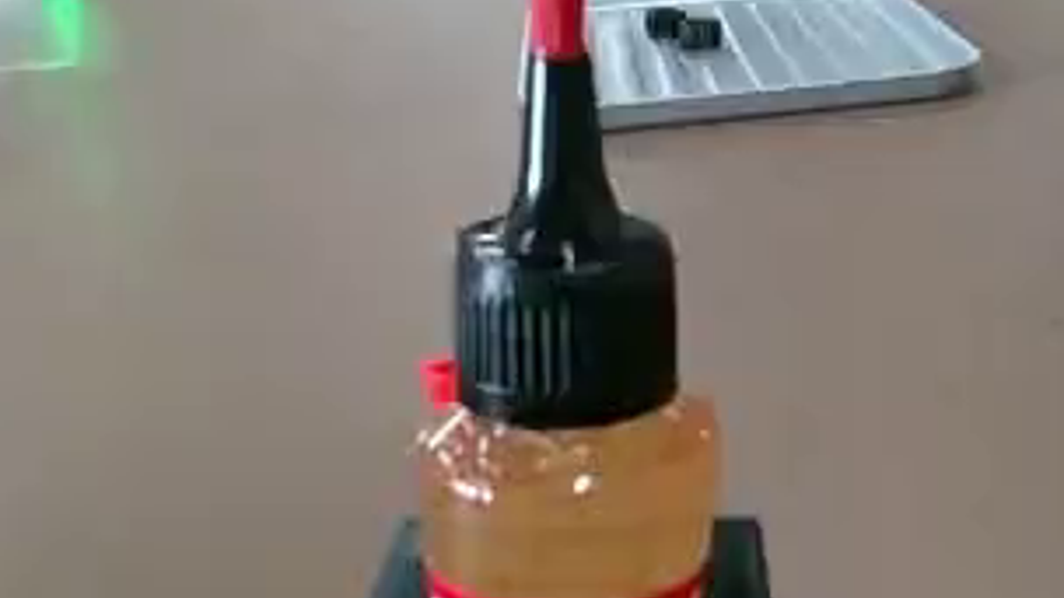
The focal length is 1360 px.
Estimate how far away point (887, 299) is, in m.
0.38
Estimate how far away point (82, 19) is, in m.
0.93
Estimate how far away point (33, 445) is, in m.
0.34
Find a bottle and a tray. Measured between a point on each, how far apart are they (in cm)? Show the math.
Bottle: at (568, 470), depth ≈ 12.1 cm
Tray: at (824, 40), depth ≈ 65.4 cm
Gap across the image ≈ 10.6 cm
Depth gap = 65.4 − 12.1 = 53.3 cm
Straight-line distance = √(gap across the image² + depth gap²) = √(10.6² + 53.3²) = 54.3 cm
